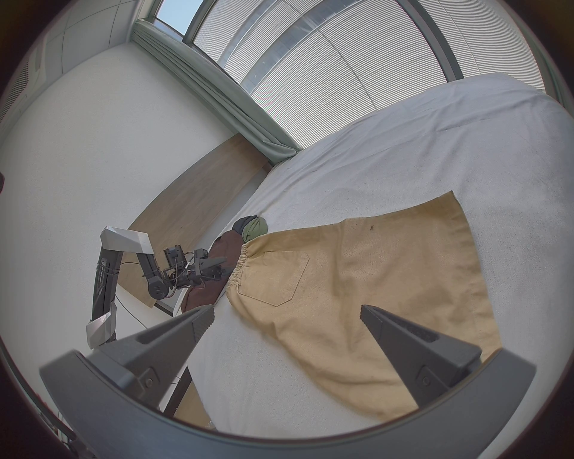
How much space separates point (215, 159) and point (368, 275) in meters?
1.26

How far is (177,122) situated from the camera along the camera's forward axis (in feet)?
3.01

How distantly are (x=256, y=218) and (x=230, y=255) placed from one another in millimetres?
180

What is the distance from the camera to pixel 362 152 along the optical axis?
0.46m

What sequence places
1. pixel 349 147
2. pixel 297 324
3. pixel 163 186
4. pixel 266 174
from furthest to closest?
pixel 266 174 > pixel 163 186 > pixel 349 147 > pixel 297 324

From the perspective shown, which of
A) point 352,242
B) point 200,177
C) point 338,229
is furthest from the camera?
point 200,177

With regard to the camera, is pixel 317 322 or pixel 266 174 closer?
pixel 317 322

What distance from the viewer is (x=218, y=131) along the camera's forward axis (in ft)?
3.76

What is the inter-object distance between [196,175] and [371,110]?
1.31 meters

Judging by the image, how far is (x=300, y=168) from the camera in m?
0.80

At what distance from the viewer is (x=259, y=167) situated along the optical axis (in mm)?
1314

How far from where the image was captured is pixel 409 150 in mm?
303

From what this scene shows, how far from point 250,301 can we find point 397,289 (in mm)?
248

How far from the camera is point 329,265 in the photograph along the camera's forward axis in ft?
0.86

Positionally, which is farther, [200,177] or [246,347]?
[200,177]

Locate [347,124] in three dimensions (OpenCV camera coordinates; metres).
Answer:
(0.424, -0.719, 0.891)

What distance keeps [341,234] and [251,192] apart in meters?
1.09

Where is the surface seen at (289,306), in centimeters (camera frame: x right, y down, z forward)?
(0.6, 12.4, 23.4)

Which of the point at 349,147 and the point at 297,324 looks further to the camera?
the point at 349,147

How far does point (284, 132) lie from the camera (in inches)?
44.32

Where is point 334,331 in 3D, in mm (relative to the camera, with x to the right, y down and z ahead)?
(65, 134, 177)

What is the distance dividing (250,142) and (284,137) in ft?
0.95

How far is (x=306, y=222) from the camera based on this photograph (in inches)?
15.97
